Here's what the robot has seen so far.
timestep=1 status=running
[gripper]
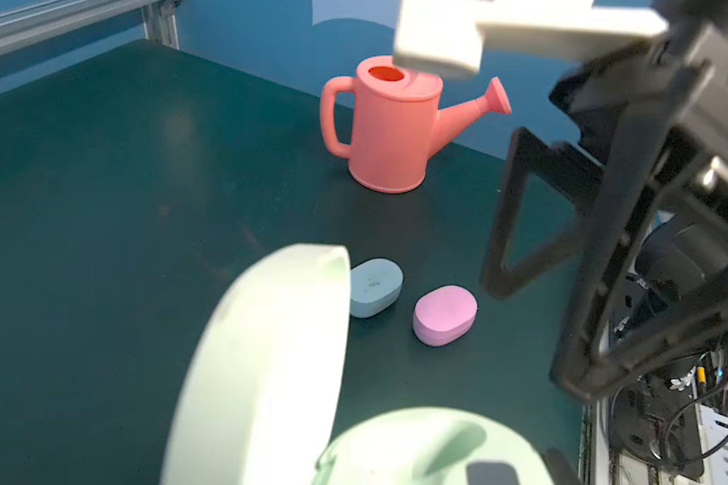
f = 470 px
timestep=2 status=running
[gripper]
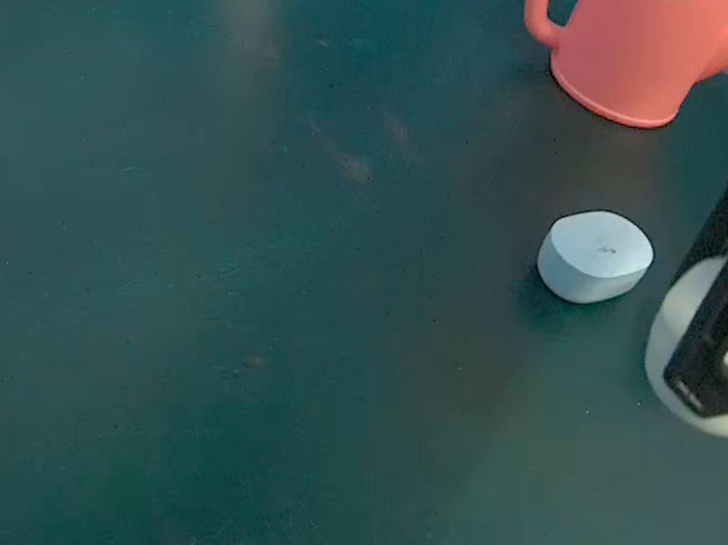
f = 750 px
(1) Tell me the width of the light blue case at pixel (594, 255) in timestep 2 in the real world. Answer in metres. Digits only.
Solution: 0.058
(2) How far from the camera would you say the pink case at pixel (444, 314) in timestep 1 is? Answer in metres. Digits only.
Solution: 0.399
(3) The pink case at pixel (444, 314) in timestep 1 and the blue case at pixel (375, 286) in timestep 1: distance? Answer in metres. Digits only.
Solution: 0.062
